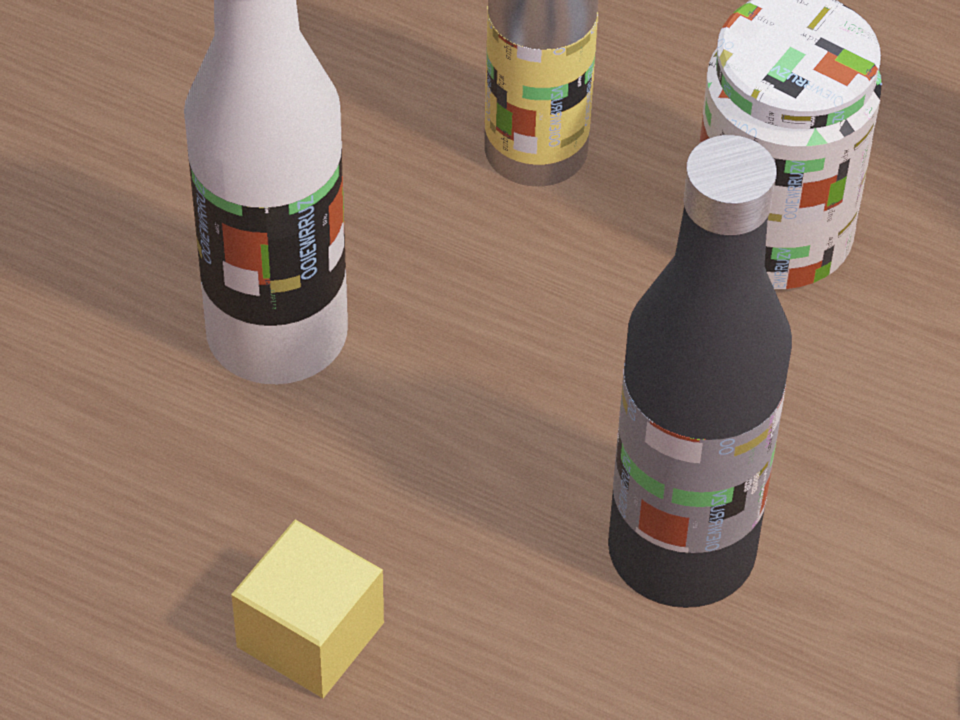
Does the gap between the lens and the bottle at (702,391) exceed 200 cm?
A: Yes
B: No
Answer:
B
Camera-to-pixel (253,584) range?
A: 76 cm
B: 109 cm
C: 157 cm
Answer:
B
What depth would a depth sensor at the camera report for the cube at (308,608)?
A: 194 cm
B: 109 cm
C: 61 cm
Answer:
B
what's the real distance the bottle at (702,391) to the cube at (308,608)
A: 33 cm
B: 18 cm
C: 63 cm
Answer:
B
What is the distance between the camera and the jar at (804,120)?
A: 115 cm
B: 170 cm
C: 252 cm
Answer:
A
